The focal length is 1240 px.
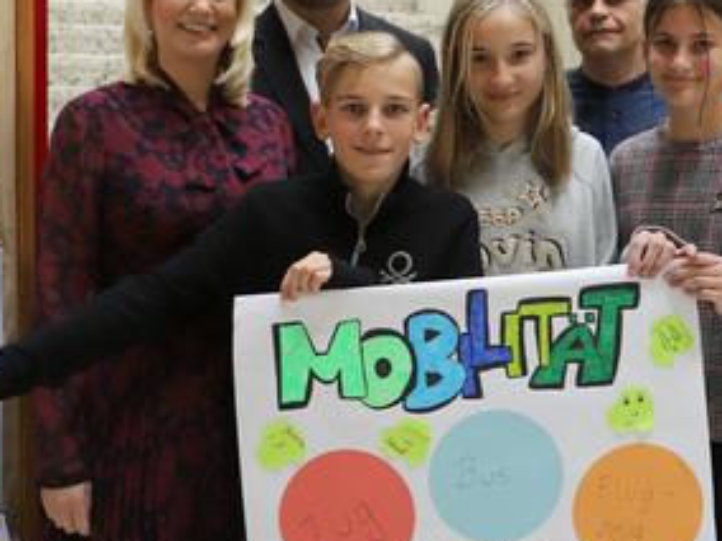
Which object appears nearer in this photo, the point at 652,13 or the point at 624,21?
the point at 652,13

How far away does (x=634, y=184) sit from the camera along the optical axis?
218 cm

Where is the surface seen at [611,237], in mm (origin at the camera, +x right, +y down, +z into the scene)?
(420, -58, 2140)

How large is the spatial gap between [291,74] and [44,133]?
561 millimetres

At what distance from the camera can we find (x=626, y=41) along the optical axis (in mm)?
2617

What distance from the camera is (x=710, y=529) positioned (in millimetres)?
1983

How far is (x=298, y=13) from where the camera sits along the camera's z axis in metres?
2.58

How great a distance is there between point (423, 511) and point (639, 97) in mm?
1119

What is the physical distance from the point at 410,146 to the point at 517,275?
259 mm

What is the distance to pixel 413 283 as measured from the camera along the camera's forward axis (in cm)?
189

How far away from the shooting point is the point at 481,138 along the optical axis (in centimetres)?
211

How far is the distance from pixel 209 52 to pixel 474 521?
86cm

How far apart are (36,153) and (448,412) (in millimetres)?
889

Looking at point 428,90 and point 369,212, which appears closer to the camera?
point 369,212

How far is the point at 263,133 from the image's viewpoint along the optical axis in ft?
6.98

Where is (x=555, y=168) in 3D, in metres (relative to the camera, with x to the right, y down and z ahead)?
(0.32, -0.17, 2.07)

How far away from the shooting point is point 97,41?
4813 millimetres

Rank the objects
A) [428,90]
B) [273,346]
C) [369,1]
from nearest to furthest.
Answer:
[273,346] → [428,90] → [369,1]

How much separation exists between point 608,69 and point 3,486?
4.88ft

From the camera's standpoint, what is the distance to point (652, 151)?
7.15 feet

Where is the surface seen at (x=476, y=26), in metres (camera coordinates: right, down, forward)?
(0.19, -0.40, 2.05)

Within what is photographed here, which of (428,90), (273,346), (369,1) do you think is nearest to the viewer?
(273,346)
